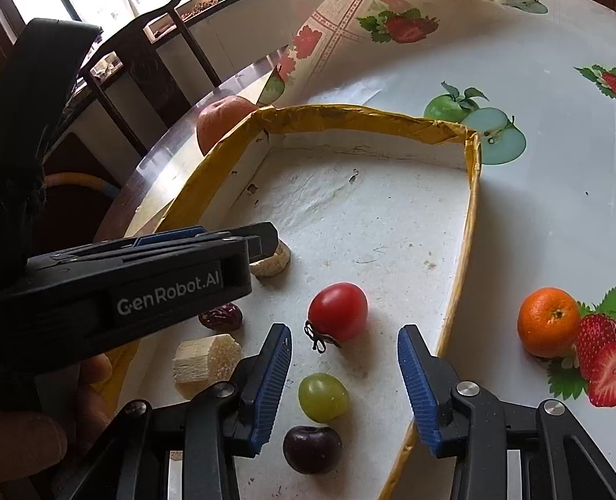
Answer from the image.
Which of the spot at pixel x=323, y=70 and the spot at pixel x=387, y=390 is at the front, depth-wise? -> the spot at pixel x=387, y=390
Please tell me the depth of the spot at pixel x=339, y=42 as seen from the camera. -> 28.8 cm
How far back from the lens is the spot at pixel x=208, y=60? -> 93.6 cm
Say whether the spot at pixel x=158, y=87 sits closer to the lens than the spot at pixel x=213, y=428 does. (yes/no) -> no
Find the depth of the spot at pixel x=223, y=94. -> 50.4 cm
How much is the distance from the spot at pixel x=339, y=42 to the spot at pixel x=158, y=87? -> 84.2 cm
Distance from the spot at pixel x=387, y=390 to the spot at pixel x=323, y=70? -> 31.6 cm
